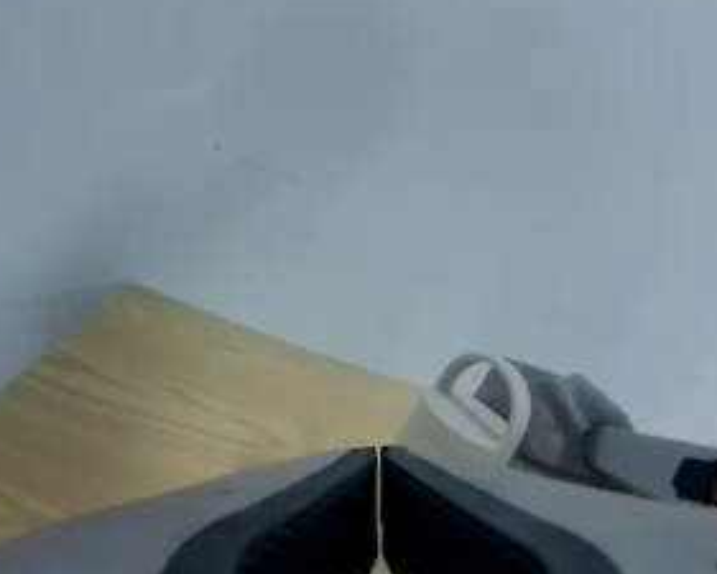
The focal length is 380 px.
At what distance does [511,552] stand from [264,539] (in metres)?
0.046

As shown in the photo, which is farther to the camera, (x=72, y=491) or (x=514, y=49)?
(x=514, y=49)

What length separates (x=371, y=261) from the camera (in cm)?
60.8

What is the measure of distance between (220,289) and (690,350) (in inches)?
46.13

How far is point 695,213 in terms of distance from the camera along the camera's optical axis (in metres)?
0.730

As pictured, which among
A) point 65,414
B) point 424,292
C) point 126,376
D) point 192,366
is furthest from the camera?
point 424,292

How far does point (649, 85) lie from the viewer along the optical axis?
61.4cm

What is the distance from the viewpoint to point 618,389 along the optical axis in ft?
2.698

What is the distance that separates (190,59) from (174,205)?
0.213 meters

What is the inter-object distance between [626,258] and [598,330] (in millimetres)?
166

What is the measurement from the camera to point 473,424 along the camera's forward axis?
184mm

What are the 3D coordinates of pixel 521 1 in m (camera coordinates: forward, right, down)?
(0.525, 0.281, -0.489)

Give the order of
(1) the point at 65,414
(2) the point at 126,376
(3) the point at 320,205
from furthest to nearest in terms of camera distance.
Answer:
(3) the point at 320,205, (2) the point at 126,376, (1) the point at 65,414

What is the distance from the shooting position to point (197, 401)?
0.382 meters

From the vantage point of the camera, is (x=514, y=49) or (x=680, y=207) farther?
(x=680, y=207)

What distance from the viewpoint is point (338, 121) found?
1.757 ft

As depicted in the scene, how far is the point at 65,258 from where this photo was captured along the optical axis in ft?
1.683

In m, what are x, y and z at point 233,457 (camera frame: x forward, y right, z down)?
(0.334, -0.115, 0.158)

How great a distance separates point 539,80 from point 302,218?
47.5 cm

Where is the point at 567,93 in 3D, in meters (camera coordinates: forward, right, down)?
(0.587, 0.379, -0.347)

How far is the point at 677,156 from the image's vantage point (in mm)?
676

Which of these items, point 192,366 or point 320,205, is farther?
point 320,205

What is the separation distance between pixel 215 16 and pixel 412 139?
348mm
